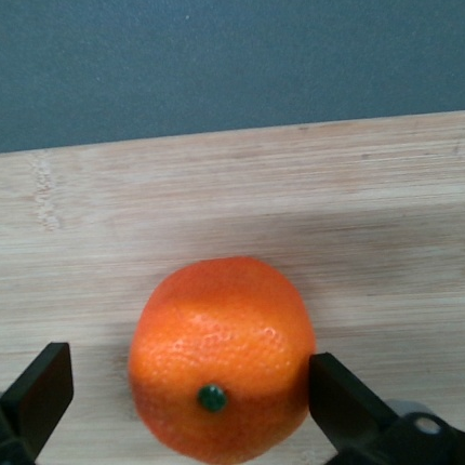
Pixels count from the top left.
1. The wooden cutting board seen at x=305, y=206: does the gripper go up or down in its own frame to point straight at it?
up
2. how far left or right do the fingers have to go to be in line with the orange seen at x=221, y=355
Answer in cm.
1.0 centimeters to the right
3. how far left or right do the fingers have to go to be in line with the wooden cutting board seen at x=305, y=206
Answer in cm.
4.5 centimeters to the right
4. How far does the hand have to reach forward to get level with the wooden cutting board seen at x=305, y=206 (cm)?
1.5 centimeters
